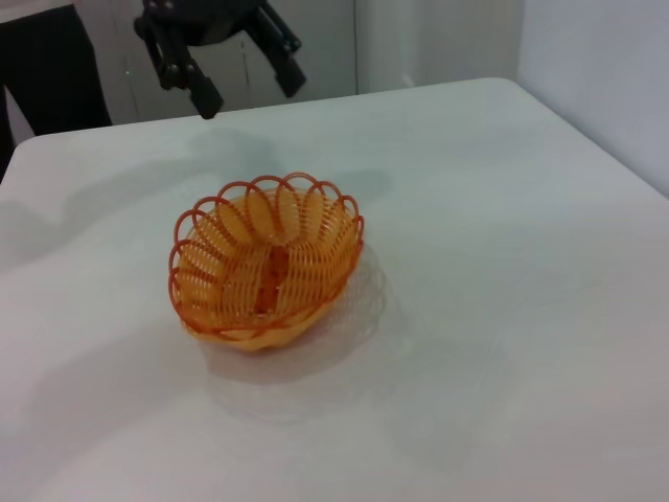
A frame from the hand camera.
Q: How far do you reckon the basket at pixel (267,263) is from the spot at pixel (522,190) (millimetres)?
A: about 262 millimeters
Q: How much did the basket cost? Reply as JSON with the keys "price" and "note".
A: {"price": null, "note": "The photo doesn't show what the basket cost, so I can't tell."}
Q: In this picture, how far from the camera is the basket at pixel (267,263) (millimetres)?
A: about 497 millimeters
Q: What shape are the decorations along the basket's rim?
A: They are rounded, overlapping loops, a bit like petals.
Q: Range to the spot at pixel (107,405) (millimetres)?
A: about 401 millimeters
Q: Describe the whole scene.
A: A woven yellow-orange basket with a reddish-orange looped rim sits on a white table. Dark gripper fingers reach in from the top of the picture, above the table. Behind the table are grey panels and a black object on the left, with a pale surface on the right.
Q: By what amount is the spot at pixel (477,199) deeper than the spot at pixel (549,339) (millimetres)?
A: about 151 millimeters
